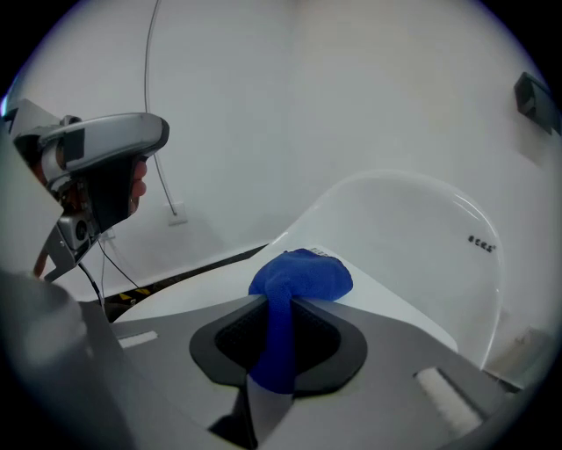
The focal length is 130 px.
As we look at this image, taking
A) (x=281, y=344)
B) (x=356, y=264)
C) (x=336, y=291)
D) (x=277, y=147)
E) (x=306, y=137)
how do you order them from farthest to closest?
(x=277, y=147) → (x=306, y=137) → (x=356, y=264) → (x=336, y=291) → (x=281, y=344)

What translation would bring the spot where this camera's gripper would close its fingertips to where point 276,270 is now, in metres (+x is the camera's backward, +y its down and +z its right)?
(-0.006, -0.014, 0.002)

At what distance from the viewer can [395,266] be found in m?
0.174

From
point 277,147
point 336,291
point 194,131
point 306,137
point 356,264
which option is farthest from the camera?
point 277,147

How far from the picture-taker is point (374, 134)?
0.353m

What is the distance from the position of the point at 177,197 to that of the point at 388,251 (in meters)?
0.720

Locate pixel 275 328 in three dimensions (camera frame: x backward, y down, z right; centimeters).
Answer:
(-8.7, 7.9, -0.5)

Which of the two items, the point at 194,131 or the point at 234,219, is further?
the point at 234,219

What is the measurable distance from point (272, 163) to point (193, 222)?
515 millimetres

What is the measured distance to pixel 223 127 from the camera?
1.593ft

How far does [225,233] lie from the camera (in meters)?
0.683

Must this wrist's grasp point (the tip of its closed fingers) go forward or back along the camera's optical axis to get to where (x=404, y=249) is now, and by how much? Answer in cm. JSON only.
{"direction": "forward", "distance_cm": 6.2}

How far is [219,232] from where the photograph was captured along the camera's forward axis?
662 mm

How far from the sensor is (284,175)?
29.10 inches

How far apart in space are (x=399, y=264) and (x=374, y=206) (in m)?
0.112

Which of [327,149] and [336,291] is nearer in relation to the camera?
[336,291]

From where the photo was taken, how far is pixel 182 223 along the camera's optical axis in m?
0.531

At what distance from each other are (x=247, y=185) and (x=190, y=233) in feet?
1.229

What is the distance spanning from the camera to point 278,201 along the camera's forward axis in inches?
32.06

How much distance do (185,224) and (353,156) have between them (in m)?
0.776

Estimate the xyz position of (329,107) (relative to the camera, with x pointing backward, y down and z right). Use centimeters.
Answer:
(-43.2, -49.9, 20.3)

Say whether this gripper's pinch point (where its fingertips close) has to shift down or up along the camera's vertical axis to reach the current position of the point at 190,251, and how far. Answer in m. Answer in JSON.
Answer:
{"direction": "down", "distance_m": 0.081}

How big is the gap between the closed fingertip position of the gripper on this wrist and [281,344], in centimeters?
4.8

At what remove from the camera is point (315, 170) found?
579 millimetres

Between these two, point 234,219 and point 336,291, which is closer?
point 336,291

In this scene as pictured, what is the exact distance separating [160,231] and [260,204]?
1.733 ft

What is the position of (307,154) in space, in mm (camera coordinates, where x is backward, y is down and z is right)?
(-586, -343, 126)
